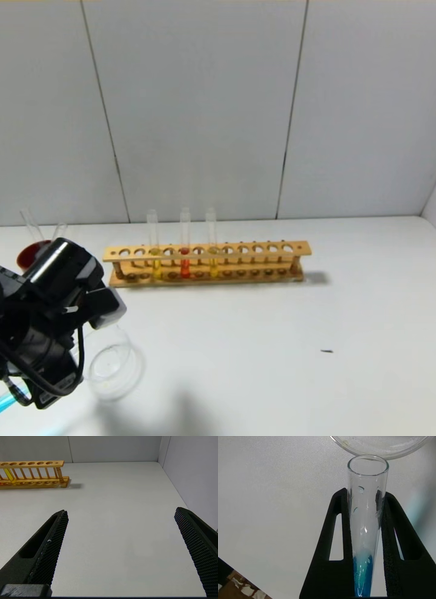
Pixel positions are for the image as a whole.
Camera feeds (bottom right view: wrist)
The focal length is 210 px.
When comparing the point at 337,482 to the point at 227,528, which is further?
the point at 227,528

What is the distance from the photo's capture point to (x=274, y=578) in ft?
1.305

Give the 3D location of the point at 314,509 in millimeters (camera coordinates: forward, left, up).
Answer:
(254, 15, 10)

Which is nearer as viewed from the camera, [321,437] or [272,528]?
[321,437]

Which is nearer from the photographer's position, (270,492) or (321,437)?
(321,437)

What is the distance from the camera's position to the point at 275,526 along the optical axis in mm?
306

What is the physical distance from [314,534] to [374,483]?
7.37 inches

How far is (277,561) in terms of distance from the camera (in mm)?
359

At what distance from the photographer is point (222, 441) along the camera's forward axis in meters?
0.252

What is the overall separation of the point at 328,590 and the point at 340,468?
154 mm

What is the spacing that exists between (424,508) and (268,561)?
0.275 meters

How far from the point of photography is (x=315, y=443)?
202 millimetres

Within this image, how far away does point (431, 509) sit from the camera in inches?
7.49

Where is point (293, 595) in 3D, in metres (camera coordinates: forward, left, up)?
(0.405, 0.061, -0.144)

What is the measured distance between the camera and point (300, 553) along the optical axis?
1.045 ft

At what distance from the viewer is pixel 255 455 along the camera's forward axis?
244mm

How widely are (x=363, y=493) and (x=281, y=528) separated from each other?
216 millimetres

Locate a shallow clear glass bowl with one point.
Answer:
(349,442)
